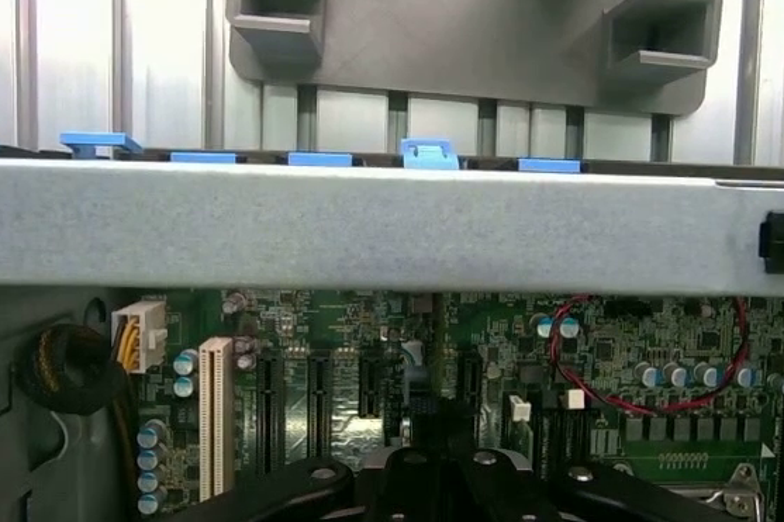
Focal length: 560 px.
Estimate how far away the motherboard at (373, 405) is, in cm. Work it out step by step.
Real span ≈ 27.3 cm
Endpoints: (139, 401), (781, 412)
Apparent span = √((781 − 139)² + (412 − 401)²) = 642 px
Depth = focal length × real span / apparent span = 560 × 27.3 / 642 = 23.8 cm
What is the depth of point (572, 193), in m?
0.077
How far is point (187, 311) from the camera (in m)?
0.225
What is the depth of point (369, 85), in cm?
24.0
